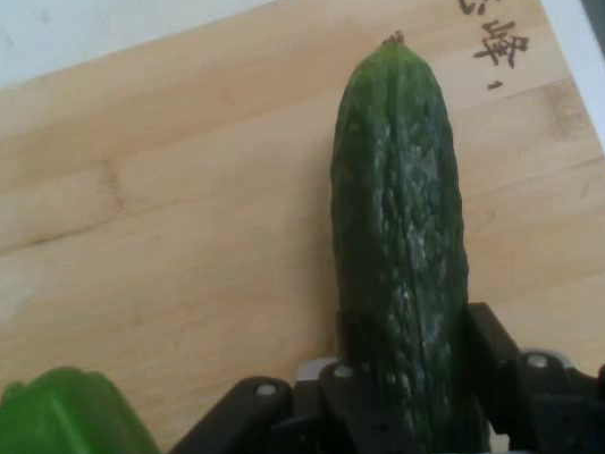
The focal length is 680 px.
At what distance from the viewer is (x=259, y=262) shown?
8.50 inches

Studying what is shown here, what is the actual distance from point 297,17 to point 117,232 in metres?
0.094

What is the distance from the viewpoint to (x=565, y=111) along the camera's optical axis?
21.6 cm

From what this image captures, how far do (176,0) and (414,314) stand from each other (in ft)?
0.564

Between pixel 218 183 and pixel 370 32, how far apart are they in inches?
2.78

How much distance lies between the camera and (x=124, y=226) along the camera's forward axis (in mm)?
223

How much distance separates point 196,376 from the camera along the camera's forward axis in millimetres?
211

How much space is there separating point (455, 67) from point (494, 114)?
0.020 m

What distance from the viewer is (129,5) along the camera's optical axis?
0.271m

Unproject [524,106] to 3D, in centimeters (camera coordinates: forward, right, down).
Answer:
(21.7, 6.9, -3.8)

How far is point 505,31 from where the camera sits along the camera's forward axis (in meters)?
0.223

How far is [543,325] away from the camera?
0.664ft

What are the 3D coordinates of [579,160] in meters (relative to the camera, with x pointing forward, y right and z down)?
(0.213, 0.084, -0.020)

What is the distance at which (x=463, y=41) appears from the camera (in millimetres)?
224

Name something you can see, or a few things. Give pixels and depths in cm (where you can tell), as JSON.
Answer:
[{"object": "board", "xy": [154, 244], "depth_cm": 22.1}, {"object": "green pepper", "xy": [40, 442]}, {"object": "cucumber", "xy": [397, 244]}]
